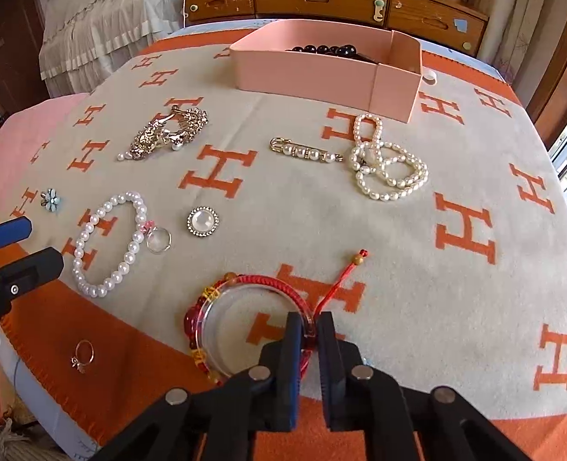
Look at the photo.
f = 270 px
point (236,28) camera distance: 39 centimeters
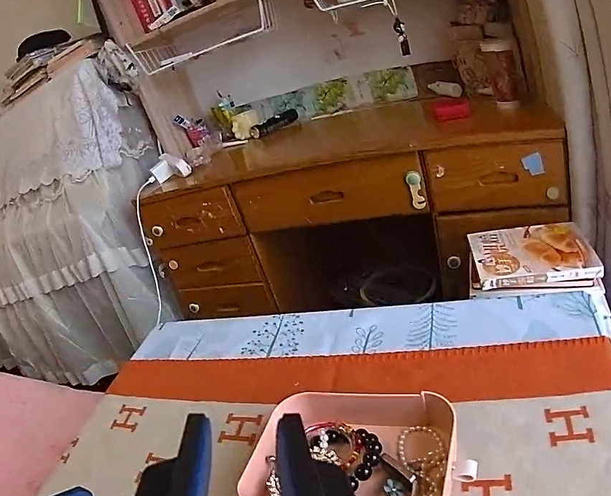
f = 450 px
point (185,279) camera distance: 136 centimeters
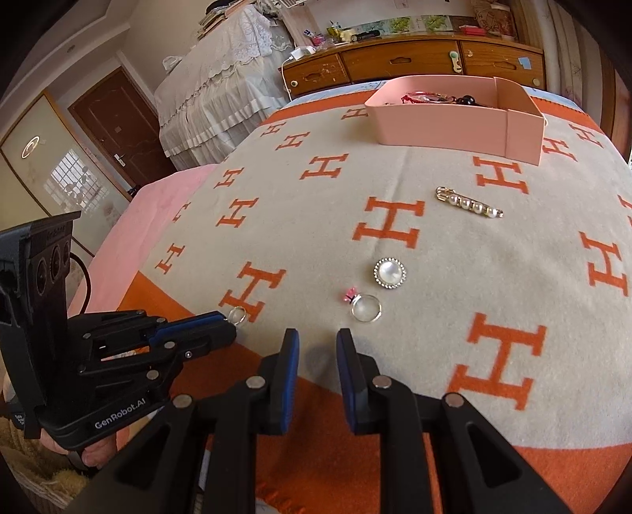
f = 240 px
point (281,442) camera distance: 11 centimeters
